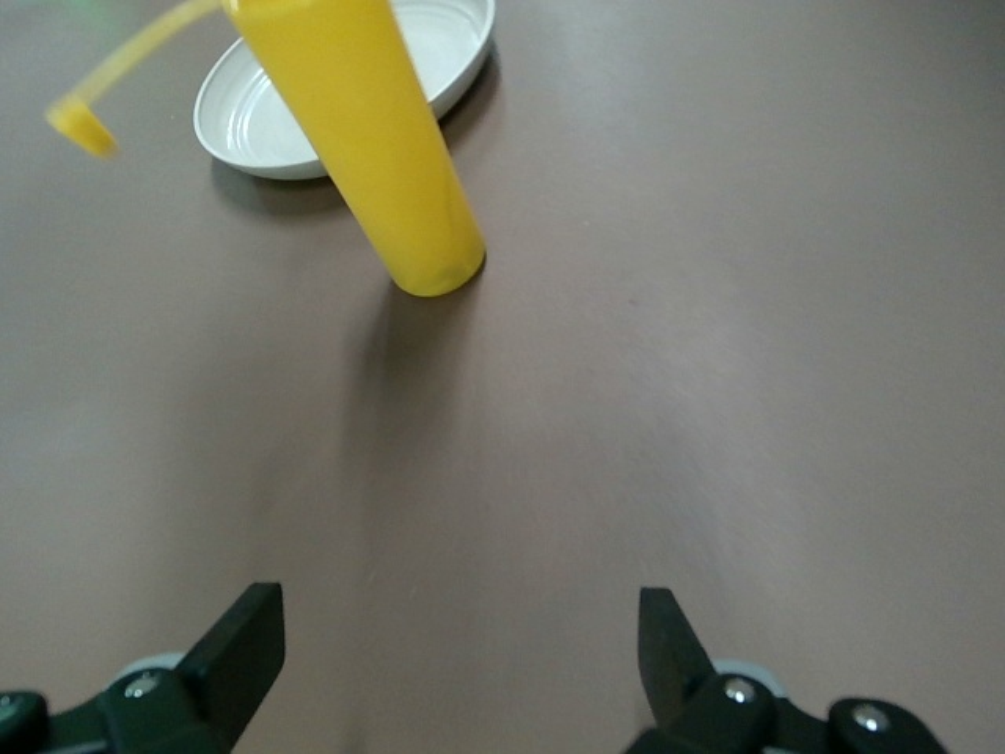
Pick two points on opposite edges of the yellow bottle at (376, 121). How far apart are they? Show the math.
Physical size ≈ 4.1 cm
Edge pixels: (320, 157), (423, 92)
Size in the image = √((423 - 320)² + (157 - 92)²) = 122 px
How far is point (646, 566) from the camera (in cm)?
18.5
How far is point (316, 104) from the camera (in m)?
0.187
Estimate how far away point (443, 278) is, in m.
0.255
